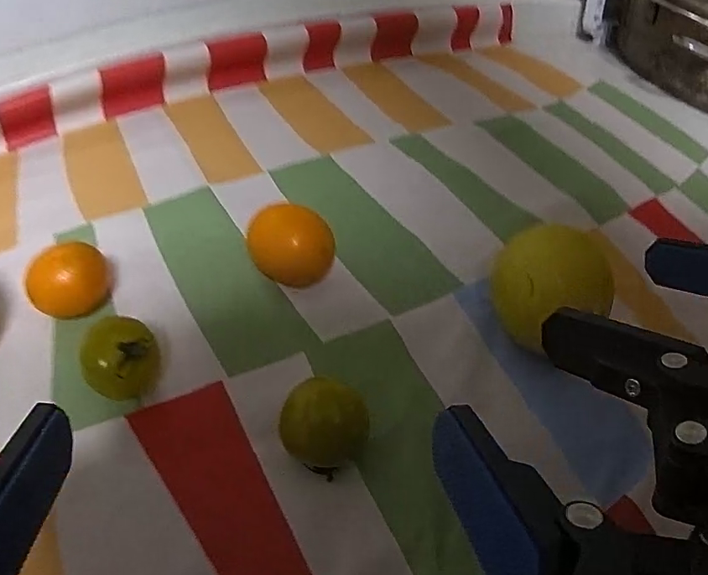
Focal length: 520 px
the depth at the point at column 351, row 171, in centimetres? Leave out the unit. 27.5
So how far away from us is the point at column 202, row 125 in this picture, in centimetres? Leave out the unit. 30.2
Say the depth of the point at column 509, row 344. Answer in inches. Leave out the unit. 7.9
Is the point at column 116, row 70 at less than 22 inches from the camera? yes
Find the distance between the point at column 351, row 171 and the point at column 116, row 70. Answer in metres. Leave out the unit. 0.166
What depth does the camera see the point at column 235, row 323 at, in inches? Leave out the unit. 7.8
